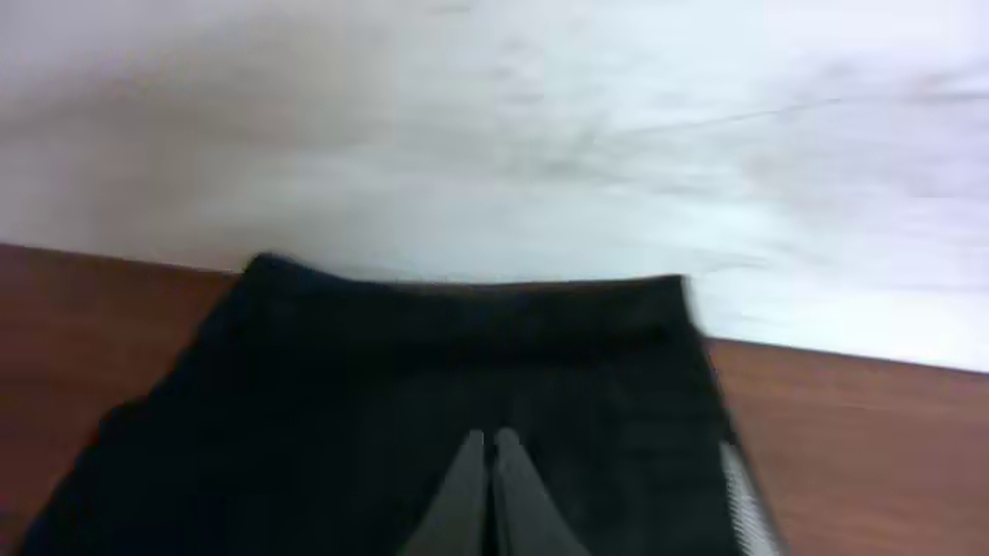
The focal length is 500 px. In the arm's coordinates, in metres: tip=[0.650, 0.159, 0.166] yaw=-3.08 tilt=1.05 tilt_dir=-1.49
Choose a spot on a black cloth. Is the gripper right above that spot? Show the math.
Black cloth: at (387, 403)
Going straight down, the gripper lands at: (502, 547)
Gap right in the image ≈ -0.060 m
Gap up in the image ≈ 0.067 m
Image right, in the arm's axes = (cos(yaw), sin(yaw)) = (cos(-3.08), sin(-3.08)) = (-0.998, -0.062)
Image up, in the arm's axes = (-sin(yaw), cos(yaw)) = (0.062, -0.998)
Move = gap right * image right + gap up * image up = -0.060 * (-0.998, -0.062) + 0.067 * (0.062, -0.998) = (0.064, -0.063) m
New position = tip + move = (0.650, 0.159) + (0.064, -0.063) = (0.714, 0.096) m
Distance to move = sqrt(0.064^2 + (-0.063)^2) = 0.090 m
Lined up (within 0.02 m)? 0.090 >= 0.02, so no
